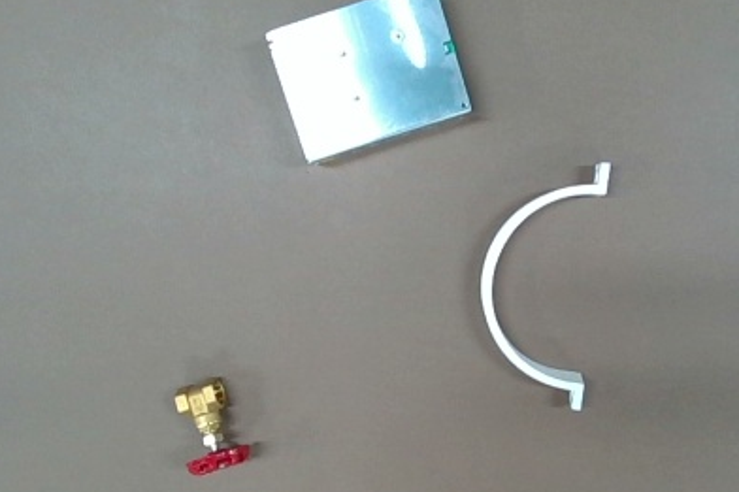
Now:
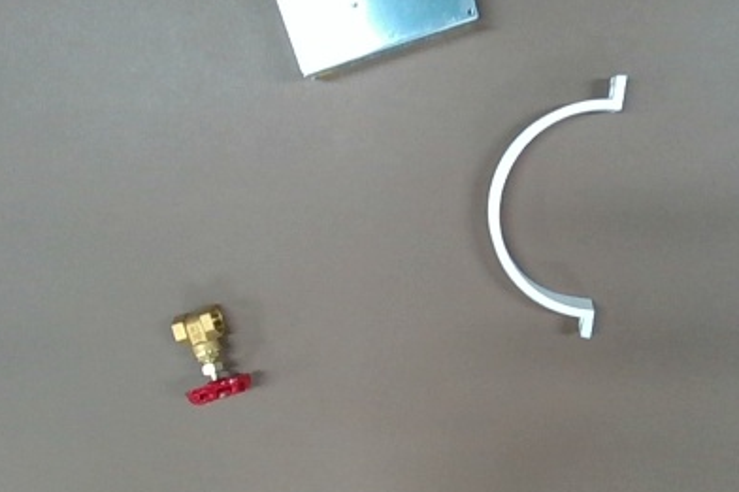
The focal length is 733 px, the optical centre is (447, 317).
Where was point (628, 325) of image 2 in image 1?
[617, 397]
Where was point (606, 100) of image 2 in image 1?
[591, 186]
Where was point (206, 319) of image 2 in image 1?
[208, 391]
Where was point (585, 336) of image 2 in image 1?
[575, 409]
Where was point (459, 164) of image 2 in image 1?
[453, 244]
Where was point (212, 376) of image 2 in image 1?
[212, 446]
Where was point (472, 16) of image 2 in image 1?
[465, 108]
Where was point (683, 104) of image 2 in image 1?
[664, 189]
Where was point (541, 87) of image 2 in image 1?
[531, 173]
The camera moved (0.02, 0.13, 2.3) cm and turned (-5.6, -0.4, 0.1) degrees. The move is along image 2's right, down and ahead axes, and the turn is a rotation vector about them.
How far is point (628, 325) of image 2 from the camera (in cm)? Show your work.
Match in image 1: (617, 397)
Lens distortion: small
With the camera's turn undone = (617, 397) rotated by (5.6, 0.4, -0.1) degrees = (621, 325)
Shift in x = 621 - 628 = -7 px, too small to triangulate
Estimated depth ≈ 60.3 cm
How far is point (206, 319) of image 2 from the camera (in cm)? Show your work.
Match in image 1: (208, 391)
Lens distortion: small
With the camera's turn undone = (208, 391) rotated by (5.6, 0.4, -0.1) degrees = (215, 319)
Shift in x = 215 - 206 = 9 px, too small to triangulate
Estimated depth ≈ 58.2 cm
